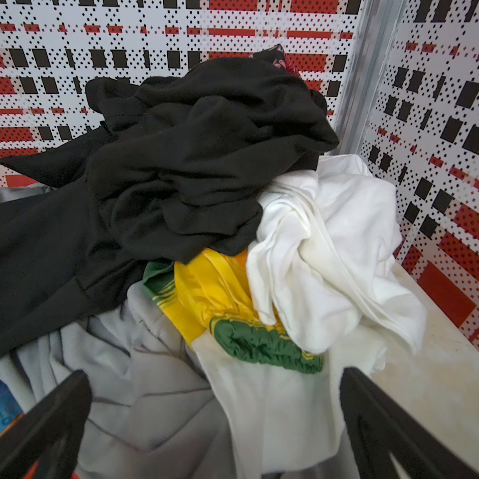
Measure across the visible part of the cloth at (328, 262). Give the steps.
Physical size ~ 10.2 cm
Endpoints: (305, 170), (346, 334)
Size in the image = sqrt((346 - 305)**2 + (334 - 170)**2) = 169 px
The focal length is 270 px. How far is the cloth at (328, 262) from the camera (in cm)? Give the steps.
Distance = focal length * physical size / size in the image = 270 * 10.2 / 169 = 16.3 cm
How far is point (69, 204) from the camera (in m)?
0.220
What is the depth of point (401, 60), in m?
0.359
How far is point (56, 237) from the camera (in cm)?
20.7
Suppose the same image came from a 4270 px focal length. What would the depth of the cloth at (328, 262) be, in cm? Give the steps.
Distance = focal length * physical size / size in the image = 4270 * 10.2 / 169 = 257.7 cm
